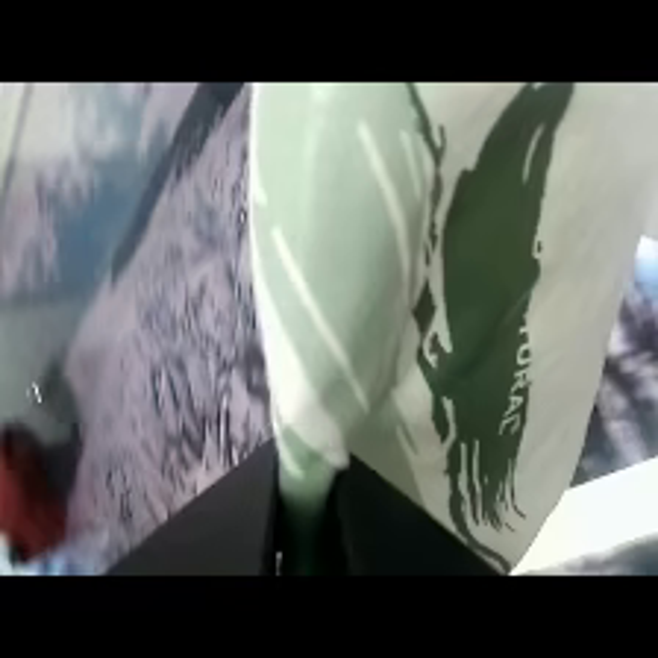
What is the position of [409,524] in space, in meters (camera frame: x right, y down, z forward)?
(0.026, 0.033, 0.140)

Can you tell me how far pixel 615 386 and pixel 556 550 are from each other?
11.9 cm

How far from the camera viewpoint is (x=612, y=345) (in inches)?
14.66

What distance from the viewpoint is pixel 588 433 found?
39.5 cm

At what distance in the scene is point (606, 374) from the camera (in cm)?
38.0

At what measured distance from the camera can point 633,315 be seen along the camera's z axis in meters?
0.361

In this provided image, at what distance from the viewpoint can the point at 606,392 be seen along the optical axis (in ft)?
1.254

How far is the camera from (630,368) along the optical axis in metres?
0.369

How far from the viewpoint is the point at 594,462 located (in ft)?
1.302

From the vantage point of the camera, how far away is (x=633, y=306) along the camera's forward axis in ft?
1.181

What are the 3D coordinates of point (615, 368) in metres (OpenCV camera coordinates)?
(0.183, 0.002, 0.375)

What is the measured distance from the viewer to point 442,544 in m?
0.131

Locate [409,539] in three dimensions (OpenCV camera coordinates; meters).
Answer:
(0.024, 0.034, 0.133)
